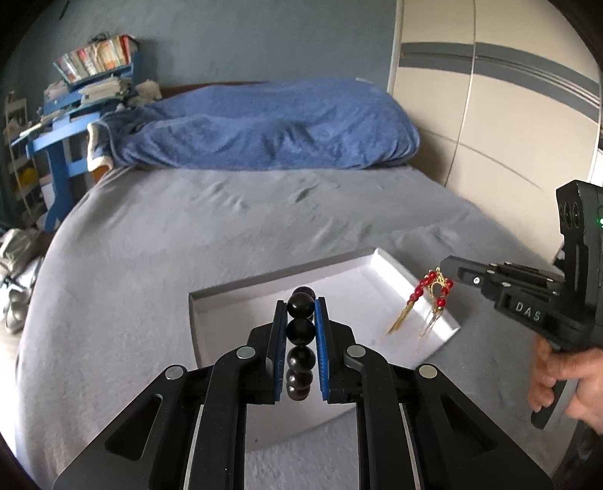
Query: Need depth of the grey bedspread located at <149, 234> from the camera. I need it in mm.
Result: It's about 407 mm away.
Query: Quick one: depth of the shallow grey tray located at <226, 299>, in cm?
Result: The camera is 28.6 cm from the shallow grey tray located at <226, 299>.
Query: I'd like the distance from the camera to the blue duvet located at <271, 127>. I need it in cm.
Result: 81.4 cm from the camera.
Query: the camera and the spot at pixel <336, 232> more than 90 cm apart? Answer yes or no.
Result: No
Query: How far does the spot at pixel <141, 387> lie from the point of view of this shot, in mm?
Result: The camera is 178 mm from the spot at pixel <141, 387>.
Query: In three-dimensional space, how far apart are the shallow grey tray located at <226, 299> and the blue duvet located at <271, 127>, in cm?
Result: That's roughly 73.8 cm.
